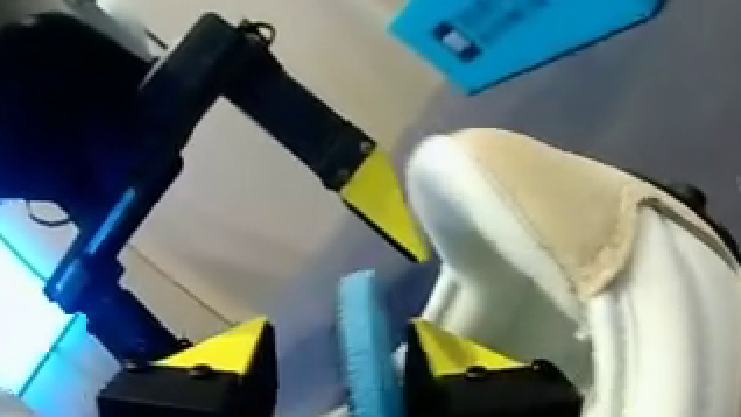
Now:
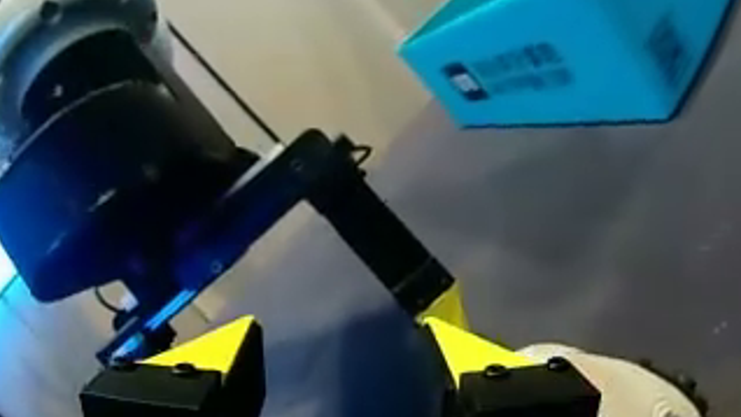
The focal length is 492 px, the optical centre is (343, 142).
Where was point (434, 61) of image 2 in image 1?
[422, 26]
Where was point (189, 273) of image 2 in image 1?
[116, 182]
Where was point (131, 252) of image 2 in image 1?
[40, 144]
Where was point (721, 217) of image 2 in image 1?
[721, 79]
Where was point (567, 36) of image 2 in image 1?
out of view
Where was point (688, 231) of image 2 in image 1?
[689, 104]
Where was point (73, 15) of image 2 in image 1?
out of view
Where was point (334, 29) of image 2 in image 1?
[347, 41]
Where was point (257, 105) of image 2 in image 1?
hidden
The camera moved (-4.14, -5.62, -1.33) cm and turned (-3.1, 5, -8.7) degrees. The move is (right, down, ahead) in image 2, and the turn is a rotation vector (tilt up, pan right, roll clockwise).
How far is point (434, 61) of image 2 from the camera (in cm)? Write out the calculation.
Match in image 1: (422, 26)
Lens distortion: small
Without the rotation = (422, 26) rotated by (3.1, -5, 8.7) degrees = (398, 9)
Parallax in y = 9 - 61 = -52 px
Pixels from centre = 9 - 142 = -133 px
Depth = (focal length · move down - pixels from centre · move ahead) / parallax = (492 · (-5.62) - (-133) · (-1.33)) / (-52) = (-2765.04 - 176.89) / (-52) = -2941.93 / (-52) = 56.6 cm
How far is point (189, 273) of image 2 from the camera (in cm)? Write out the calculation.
Match in image 1: (116, 182)
Lens distortion: too large to triangulate
Estimated depth ≈ 16.9 cm
